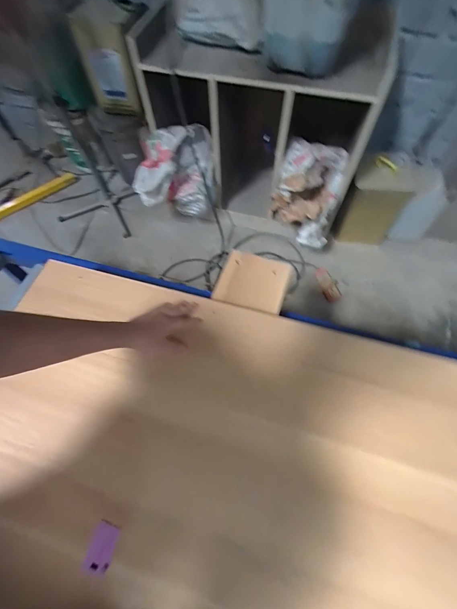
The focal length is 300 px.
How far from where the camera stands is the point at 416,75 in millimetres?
1194

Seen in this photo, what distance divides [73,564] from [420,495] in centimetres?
53.4

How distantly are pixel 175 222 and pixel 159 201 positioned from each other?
0.717 feet

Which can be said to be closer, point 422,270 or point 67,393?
point 67,393

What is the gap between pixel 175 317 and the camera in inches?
22.73

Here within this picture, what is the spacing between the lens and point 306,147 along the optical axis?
1.18m

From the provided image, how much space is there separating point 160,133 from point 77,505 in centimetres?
127.8

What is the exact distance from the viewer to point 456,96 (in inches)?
48.25

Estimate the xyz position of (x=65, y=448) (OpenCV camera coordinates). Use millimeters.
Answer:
(-283, 251, 517)

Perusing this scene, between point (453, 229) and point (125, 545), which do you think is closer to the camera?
point (125, 545)

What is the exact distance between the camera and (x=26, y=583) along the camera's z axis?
1.406 feet

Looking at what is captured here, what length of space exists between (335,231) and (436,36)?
0.77 metres

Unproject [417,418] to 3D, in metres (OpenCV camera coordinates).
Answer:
(0.326, 0.197, 0.520)

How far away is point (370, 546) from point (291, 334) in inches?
13.55

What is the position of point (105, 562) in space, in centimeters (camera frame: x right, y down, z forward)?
(-18.1, 38.0, 43.9)

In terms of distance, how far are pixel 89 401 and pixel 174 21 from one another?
1192 millimetres

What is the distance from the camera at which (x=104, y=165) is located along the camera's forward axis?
68.98 inches

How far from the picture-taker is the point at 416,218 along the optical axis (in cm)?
139.0

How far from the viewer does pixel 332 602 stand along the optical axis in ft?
1.40

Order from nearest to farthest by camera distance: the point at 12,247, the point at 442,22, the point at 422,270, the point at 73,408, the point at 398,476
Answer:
the point at 398,476
the point at 73,408
the point at 12,247
the point at 442,22
the point at 422,270

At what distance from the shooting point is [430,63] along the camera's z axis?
1147 mm

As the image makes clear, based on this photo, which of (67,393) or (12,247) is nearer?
(67,393)

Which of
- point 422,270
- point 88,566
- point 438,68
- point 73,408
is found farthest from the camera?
point 422,270
